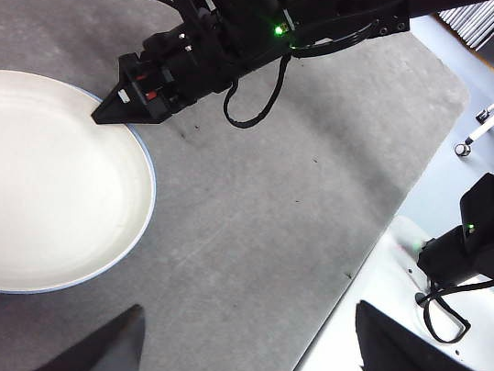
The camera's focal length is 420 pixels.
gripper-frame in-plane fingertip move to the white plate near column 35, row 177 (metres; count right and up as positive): [-0.180, -0.022]
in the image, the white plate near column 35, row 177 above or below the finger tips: above
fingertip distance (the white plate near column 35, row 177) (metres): 0.293
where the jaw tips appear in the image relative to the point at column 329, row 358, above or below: above
